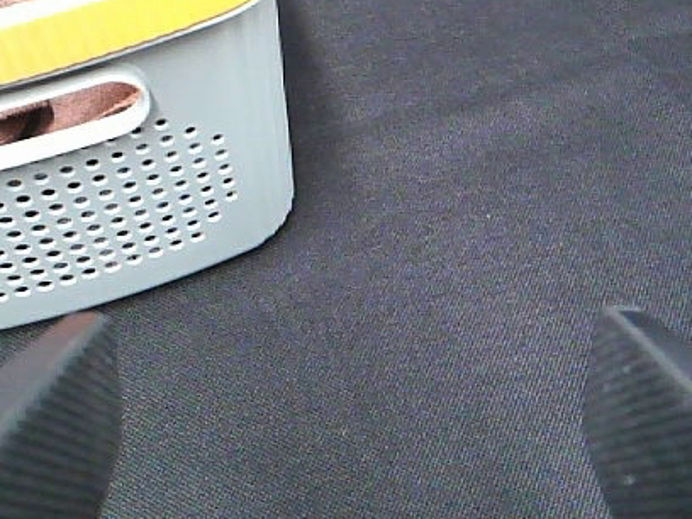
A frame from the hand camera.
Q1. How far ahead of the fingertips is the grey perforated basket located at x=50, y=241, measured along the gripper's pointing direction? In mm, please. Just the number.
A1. 223

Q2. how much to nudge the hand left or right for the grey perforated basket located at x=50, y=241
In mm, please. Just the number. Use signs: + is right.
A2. -125

